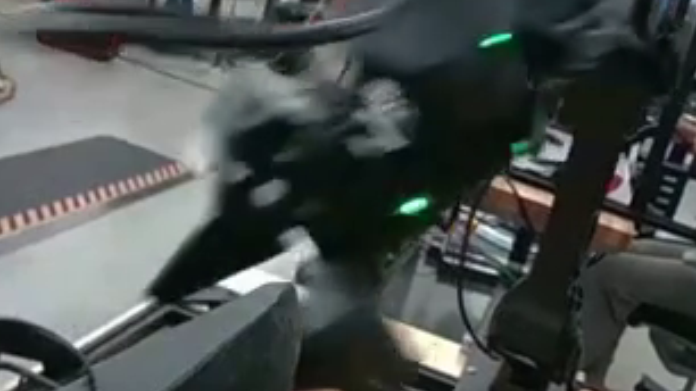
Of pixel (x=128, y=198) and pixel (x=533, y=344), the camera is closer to pixel (x=533, y=344).
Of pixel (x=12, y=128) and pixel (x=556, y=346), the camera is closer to pixel (x=556, y=346).
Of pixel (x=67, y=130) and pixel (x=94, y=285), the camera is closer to pixel (x=94, y=285).
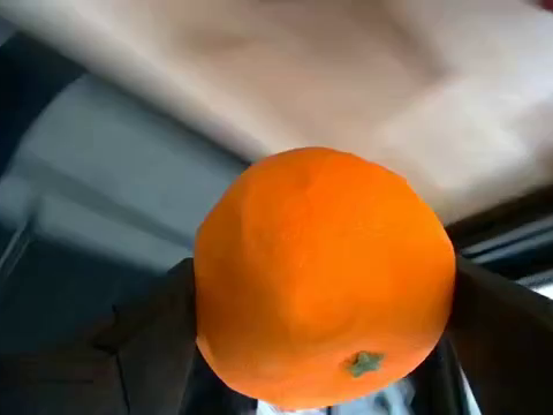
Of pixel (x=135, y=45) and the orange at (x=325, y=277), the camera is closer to the orange at (x=325, y=277).
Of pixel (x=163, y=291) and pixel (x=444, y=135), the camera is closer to pixel (x=163, y=291).
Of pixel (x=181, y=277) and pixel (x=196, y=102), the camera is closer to pixel (x=181, y=277).
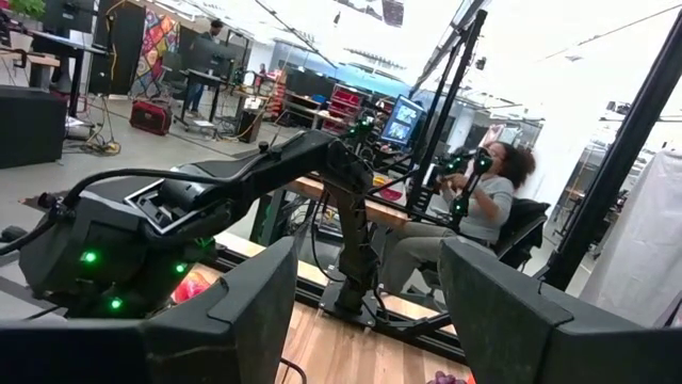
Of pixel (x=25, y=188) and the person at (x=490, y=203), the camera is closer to the person at (x=490, y=203).
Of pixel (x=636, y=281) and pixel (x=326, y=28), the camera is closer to pixel (x=636, y=281).
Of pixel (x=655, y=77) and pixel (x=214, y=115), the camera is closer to pixel (x=655, y=77).
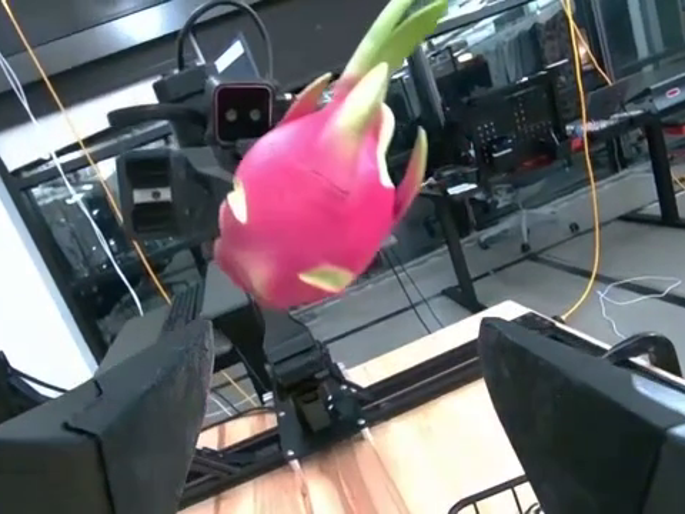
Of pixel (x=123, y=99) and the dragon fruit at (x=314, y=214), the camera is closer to the dragon fruit at (x=314, y=214).
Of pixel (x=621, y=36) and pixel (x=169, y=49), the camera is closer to pixel (x=169, y=49).
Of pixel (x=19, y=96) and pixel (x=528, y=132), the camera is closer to pixel (x=528, y=132).
